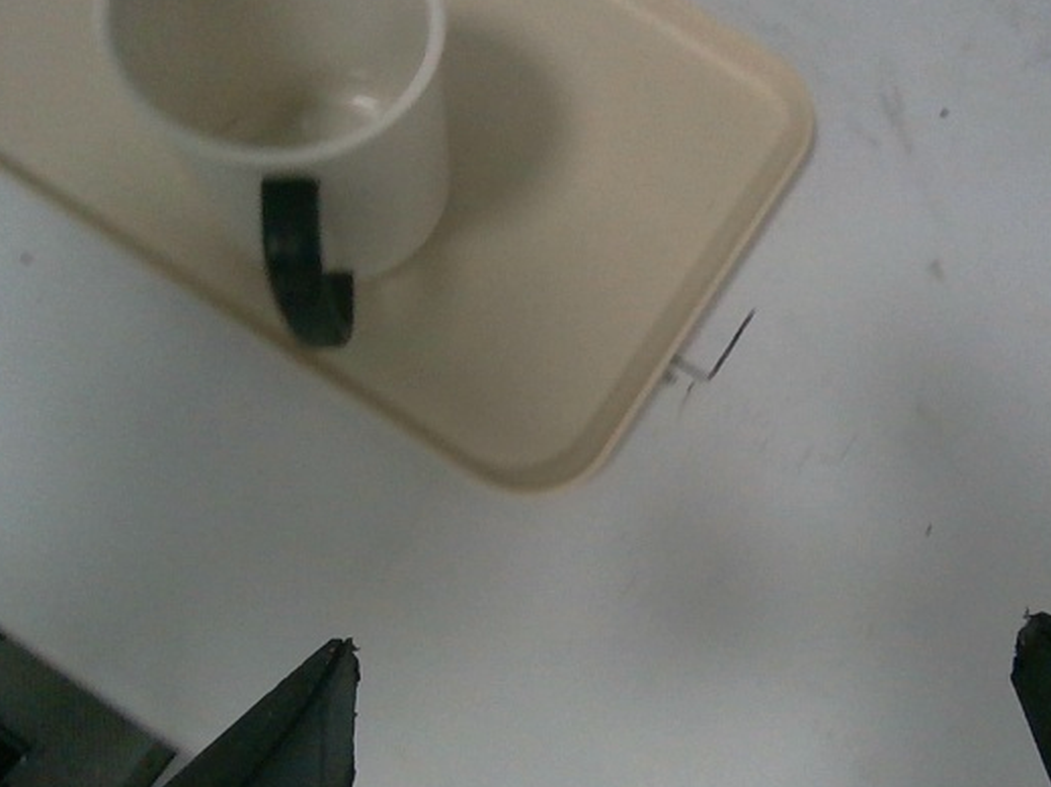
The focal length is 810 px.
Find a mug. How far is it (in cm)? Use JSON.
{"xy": [284, 110], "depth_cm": 31.7}
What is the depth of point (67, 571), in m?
0.27
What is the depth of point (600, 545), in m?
0.29
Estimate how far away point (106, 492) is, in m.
0.28
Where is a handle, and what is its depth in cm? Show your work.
Position in the image: (308, 274)
Endpoints: (277, 179), (333, 346)
Apparent size = sqrt((333 - 277)^2 + (346 - 179)^2) = 176 px
Physical size: about 5.4 cm
Distance = focal length * physical size / apparent size = 810 * 5.4 / 176 = 24.9 cm
